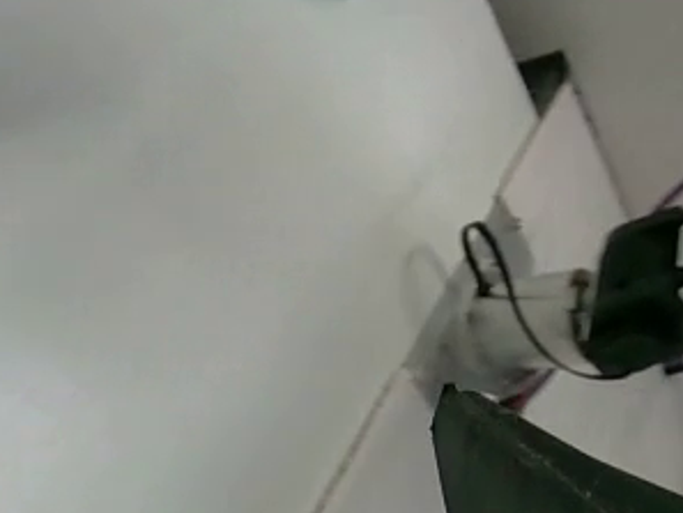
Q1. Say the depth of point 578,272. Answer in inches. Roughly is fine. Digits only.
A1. 25

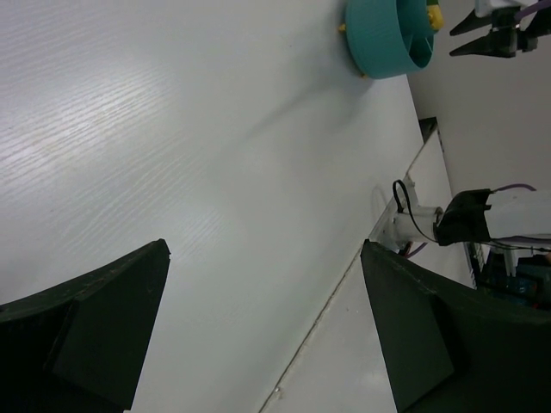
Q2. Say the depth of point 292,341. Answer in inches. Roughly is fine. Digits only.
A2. 17

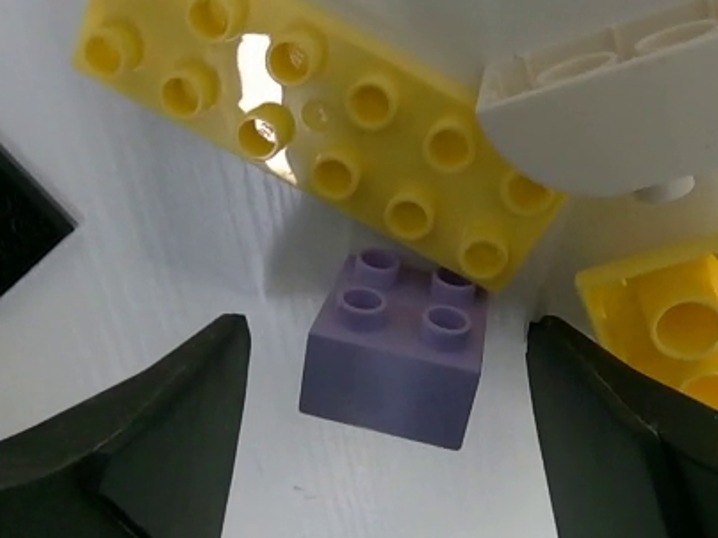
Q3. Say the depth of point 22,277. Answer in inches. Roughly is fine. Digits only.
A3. 7

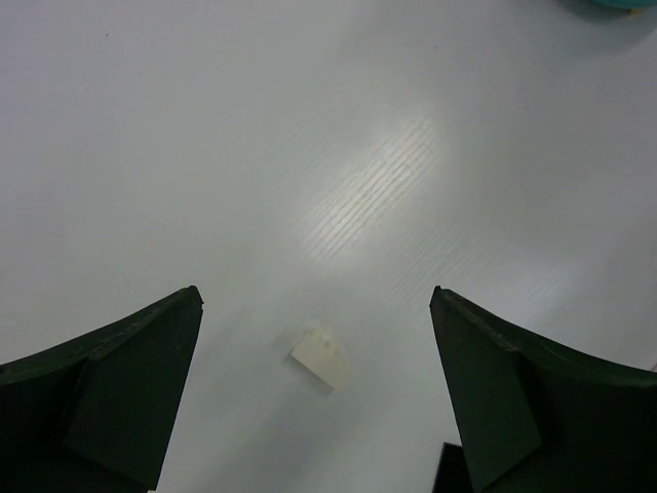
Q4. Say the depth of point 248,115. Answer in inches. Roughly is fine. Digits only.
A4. 13

